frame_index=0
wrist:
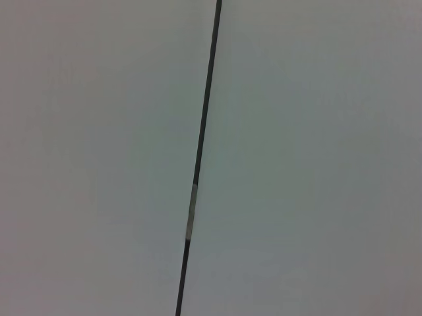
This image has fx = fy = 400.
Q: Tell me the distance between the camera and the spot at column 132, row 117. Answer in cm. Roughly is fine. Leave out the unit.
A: 31
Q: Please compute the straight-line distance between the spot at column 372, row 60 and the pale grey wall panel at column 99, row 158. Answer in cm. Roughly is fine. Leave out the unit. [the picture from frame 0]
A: 22
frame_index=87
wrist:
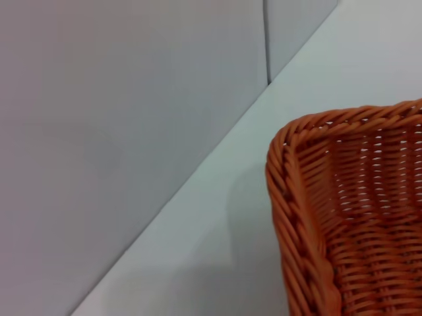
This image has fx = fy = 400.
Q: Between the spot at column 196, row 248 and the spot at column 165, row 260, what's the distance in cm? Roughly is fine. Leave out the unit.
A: 3
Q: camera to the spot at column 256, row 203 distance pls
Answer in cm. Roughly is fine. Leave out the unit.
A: 35
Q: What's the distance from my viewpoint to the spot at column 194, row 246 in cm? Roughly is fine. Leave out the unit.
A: 33
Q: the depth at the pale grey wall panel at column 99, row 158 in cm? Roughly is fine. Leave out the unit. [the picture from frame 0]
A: 31
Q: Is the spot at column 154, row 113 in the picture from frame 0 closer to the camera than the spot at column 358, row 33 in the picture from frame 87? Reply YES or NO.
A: YES
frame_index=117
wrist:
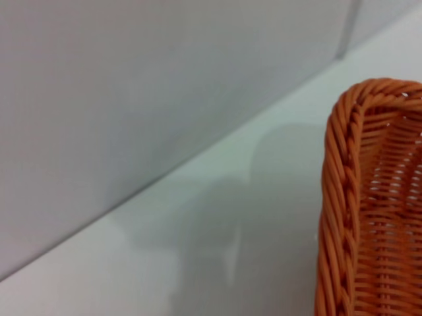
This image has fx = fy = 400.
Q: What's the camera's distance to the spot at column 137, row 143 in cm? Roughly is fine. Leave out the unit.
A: 28
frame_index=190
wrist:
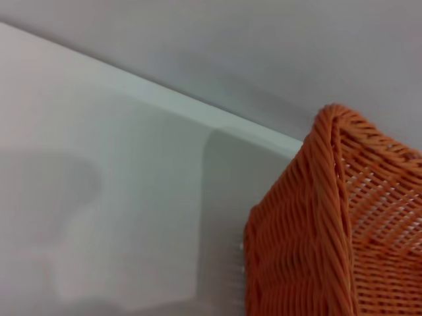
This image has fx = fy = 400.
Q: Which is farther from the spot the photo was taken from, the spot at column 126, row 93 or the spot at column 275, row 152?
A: spot at column 275, row 152
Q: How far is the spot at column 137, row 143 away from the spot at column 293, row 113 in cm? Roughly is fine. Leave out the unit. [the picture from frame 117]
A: 15
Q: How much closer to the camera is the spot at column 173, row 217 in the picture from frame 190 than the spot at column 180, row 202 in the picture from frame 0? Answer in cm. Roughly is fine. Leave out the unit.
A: 4
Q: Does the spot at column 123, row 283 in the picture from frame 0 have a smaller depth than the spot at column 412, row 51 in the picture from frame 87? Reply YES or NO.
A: YES
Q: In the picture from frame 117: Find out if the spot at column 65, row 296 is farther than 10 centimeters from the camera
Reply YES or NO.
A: YES
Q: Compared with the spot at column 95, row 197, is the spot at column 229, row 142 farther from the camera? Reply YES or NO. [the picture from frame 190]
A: YES
